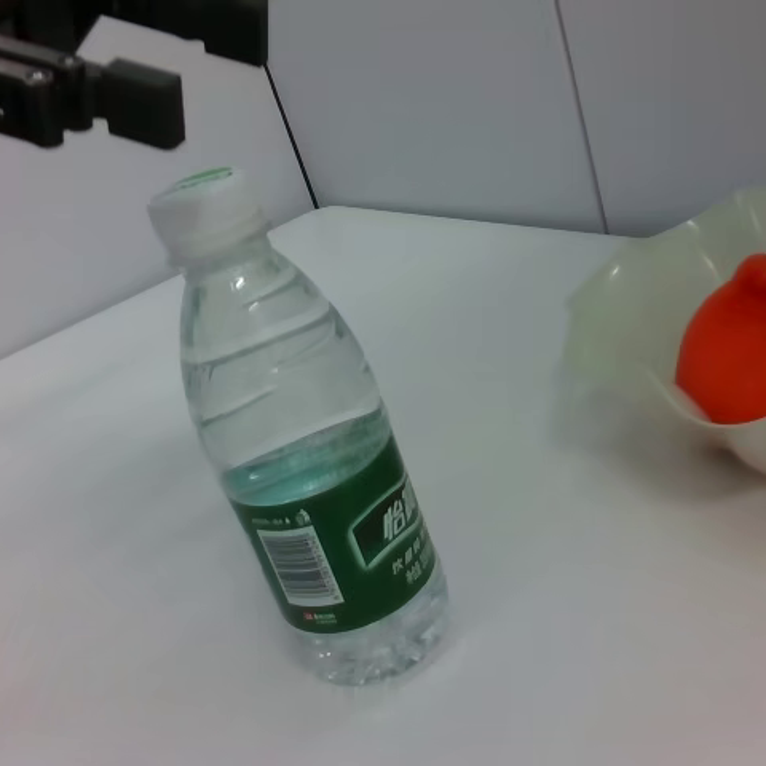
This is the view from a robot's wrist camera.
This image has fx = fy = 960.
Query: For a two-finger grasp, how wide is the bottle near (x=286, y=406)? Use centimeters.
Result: around 5.8 cm
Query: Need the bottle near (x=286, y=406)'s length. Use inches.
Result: around 7.0 in
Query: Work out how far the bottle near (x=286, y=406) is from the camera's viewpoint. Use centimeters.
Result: around 29.6 cm
